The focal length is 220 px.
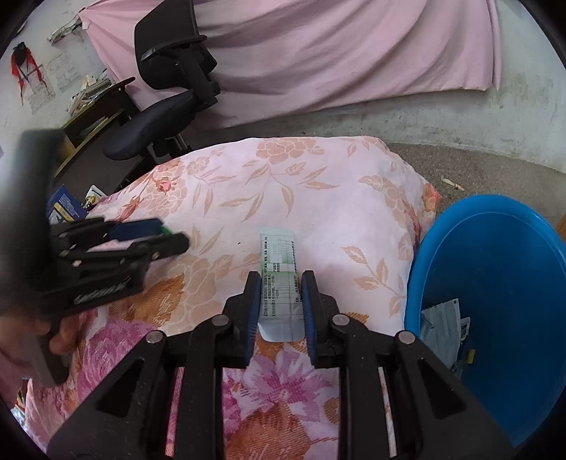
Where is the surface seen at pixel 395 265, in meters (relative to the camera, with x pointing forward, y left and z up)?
(0.123, -0.075, -0.026)

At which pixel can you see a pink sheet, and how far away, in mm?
(318, 60), 670 mm

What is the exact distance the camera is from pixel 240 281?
5.35 inches

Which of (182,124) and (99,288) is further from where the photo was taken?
(182,124)

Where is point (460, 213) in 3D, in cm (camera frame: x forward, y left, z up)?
(16.3, -18.2, 1.1)

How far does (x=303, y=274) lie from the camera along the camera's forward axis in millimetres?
116

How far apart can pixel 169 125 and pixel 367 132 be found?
0.883 meters

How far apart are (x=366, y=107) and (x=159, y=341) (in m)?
1.074

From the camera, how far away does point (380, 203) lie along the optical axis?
15.2 centimetres

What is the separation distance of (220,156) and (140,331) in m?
0.212

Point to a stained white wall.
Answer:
(524, 117)

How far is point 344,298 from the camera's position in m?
0.110

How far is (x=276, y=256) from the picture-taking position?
13.8 cm

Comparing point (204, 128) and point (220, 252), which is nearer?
point (220, 252)

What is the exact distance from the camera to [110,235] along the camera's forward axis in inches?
6.24

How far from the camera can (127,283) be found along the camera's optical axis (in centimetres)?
10.8

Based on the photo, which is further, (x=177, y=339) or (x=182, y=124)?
(x=182, y=124)

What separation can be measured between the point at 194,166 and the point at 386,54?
82.6 centimetres

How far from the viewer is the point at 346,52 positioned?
617mm
